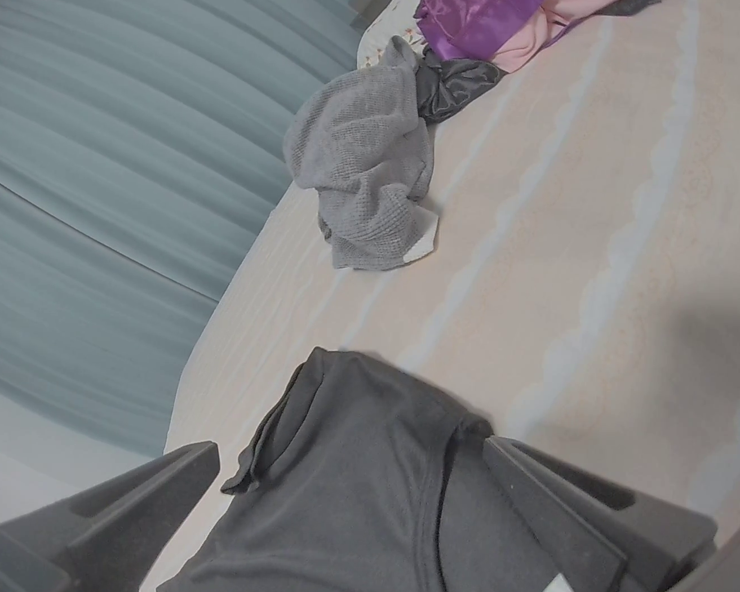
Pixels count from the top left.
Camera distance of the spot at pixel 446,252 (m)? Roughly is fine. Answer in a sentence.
The camera sees the spot at pixel 446,252 at a depth of 0.20 meters.

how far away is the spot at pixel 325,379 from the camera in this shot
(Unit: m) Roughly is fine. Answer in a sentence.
The spot at pixel 325,379 appears at a camera distance of 0.21 meters.

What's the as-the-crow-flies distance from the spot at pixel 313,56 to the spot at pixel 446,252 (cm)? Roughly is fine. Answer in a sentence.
In the real scene, the spot at pixel 313,56 and the spot at pixel 446,252 are separated by 145 centimeters, point to point.

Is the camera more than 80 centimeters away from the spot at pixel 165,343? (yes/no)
yes

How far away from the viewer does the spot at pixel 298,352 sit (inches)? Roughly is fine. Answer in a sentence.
Seen from the camera, the spot at pixel 298,352 lies at a depth of 12 inches.

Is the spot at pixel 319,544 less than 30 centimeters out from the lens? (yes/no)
yes

